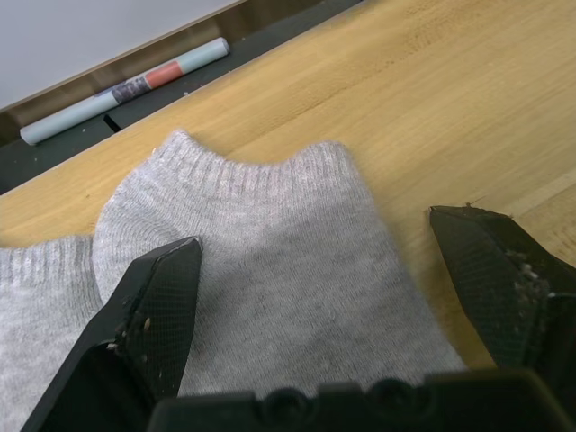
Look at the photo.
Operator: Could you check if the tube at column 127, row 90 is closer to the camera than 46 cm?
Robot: No
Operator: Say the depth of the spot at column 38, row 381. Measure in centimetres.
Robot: 9.3 cm
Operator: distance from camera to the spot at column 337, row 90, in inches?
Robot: 5.4 in
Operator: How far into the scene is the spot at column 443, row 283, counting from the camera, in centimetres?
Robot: 9.7 cm
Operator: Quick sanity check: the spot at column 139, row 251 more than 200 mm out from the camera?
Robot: No
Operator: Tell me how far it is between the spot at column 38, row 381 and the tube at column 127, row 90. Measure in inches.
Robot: 36.1 in
